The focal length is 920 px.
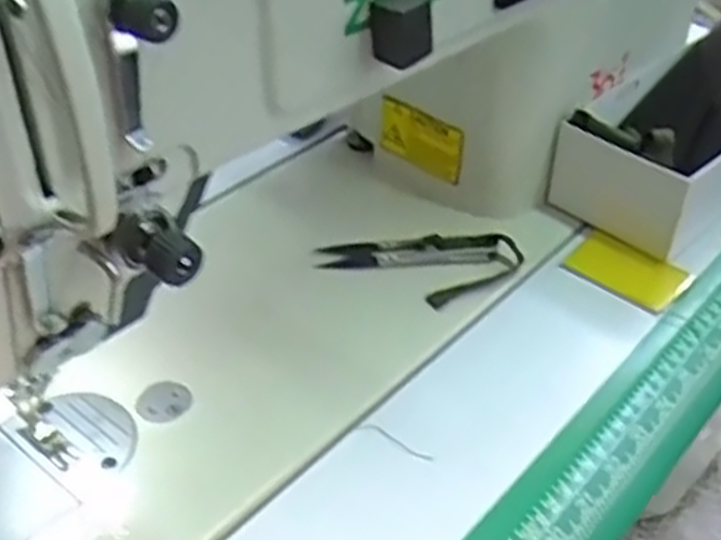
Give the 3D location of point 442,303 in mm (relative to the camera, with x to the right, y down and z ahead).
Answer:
(44, 18, 485)

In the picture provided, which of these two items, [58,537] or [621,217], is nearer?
[58,537]

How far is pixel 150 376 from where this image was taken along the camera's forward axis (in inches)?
17.73

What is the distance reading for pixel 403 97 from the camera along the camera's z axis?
0.54 m

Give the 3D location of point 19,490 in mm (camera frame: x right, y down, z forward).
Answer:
(-143, 93, 400)

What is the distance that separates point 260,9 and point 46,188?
95mm

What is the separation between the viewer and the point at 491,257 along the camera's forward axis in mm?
516

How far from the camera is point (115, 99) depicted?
30.0cm

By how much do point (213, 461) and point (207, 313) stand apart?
92 mm

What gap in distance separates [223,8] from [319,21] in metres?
0.04

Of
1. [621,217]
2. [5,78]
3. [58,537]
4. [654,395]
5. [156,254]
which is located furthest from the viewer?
[621,217]

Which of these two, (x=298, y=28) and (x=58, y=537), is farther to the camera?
(x=58, y=537)

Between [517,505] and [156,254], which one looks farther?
[517,505]

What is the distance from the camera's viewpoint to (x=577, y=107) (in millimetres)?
525

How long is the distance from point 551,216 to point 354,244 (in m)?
0.13

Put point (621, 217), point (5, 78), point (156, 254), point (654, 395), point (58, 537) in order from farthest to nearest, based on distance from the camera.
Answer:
point (621, 217), point (654, 395), point (58, 537), point (156, 254), point (5, 78)

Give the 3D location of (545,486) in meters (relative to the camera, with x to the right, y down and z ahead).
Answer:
(0.081, 0.095, 0.399)

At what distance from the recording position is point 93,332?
0.36 metres

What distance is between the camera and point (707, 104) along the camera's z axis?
2.283 ft

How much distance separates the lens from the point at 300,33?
34.2 cm

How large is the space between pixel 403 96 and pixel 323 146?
0.275ft

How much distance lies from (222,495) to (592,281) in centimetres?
23.7

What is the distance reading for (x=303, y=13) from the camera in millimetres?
338
